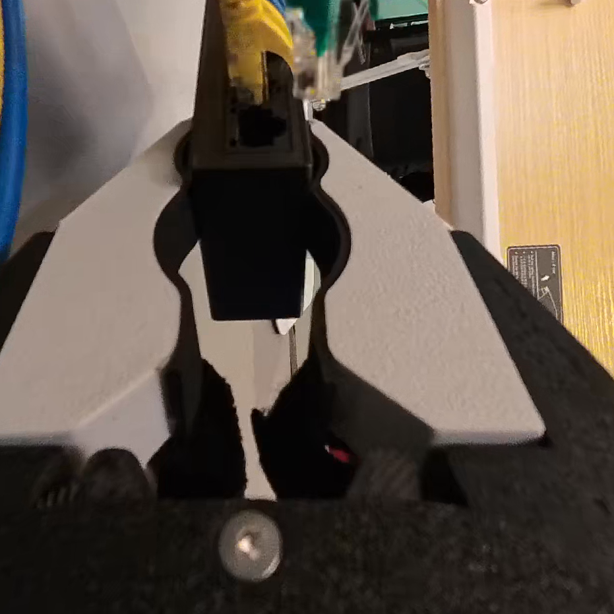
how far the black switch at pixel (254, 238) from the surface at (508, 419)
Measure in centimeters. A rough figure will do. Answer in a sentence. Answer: Measured in 3D, the distance from the black switch at pixel (254, 238) to the surface at (508, 419) is 6 cm.
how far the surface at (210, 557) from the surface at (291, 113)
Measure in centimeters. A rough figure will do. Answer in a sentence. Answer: Measured in 3D, the distance from the surface at (210, 557) to the surface at (291, 113) is 8 cm.
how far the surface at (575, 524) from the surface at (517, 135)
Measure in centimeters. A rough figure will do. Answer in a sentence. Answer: Measured in 3D, the distance from the surface at (575, 524) to the surface at (517, 135) is 31 cm.
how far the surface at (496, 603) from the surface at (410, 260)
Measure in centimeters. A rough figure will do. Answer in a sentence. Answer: Measured in 3D, the distance from the surface at (496, 603) to the surface at (410, 260) is 5 cm.
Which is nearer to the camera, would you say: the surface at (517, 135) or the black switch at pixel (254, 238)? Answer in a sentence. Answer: Looking at the surface at (517, 135) and the black switch at pixel (254, 238), the camera sits closer to the black switch at pixel (254, 238).
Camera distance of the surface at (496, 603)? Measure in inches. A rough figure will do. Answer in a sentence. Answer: The estimated depth of the surface at (496, 603) from the camera is 2 in.
